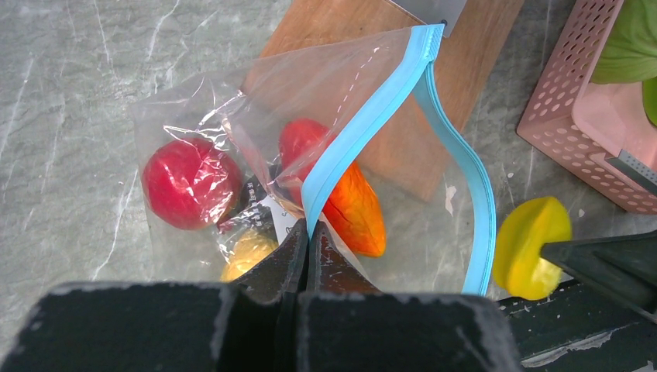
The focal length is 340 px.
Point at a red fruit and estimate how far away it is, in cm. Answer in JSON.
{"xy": [192, 173], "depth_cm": 25.0}
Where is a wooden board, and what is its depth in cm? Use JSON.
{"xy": [320, 22], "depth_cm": 33.7}
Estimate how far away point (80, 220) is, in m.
0.289
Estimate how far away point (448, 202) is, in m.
0.364
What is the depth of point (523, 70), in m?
0.399
